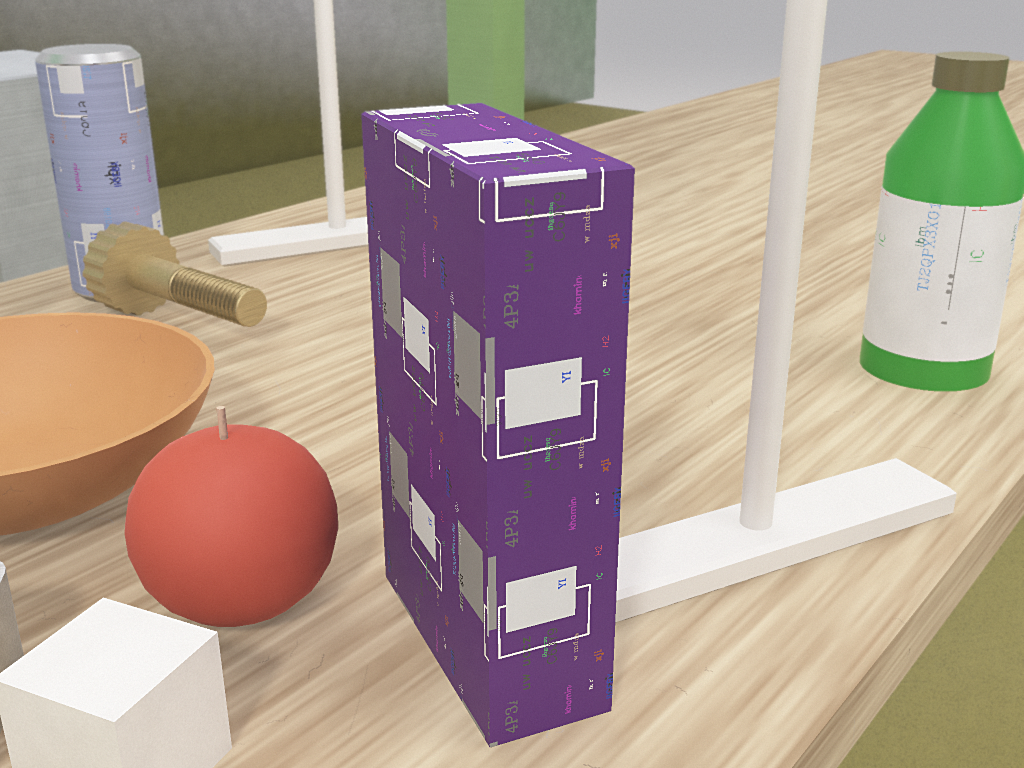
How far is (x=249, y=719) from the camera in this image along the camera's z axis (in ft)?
1.032

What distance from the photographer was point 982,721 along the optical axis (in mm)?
1442

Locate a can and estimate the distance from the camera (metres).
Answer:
[97, 144], 0.594 metres

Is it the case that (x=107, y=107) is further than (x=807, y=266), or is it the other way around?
(x=807, y=266)

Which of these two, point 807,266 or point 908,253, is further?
point 807,266

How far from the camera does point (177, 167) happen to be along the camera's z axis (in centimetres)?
406.3

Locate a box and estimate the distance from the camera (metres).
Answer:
(501, 402), 0.264 metres

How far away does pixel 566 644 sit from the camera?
30.0 centimetres

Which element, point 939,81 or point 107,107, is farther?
point 107,107

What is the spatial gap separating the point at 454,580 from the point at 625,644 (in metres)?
0.068

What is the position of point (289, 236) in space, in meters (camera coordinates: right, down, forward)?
(-0.140, -0.092, 0.711)

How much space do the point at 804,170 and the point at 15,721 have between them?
260mm

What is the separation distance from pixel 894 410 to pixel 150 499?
0.324 metres

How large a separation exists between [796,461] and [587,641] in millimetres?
184

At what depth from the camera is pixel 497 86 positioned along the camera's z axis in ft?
7.245

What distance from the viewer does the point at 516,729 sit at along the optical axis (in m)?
0.304

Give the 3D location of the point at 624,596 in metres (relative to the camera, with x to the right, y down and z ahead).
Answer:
(0.035, 0.066, 0.351)

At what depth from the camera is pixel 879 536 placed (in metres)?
0.400

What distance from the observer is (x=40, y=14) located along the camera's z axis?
3.551 meters
